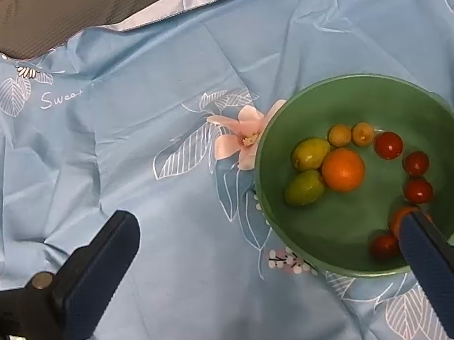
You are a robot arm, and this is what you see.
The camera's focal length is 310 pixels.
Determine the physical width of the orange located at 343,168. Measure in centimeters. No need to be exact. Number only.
4

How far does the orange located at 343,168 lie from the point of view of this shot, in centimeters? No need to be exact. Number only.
31

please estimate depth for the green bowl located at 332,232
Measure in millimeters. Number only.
300

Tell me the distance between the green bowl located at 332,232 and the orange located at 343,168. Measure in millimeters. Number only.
67

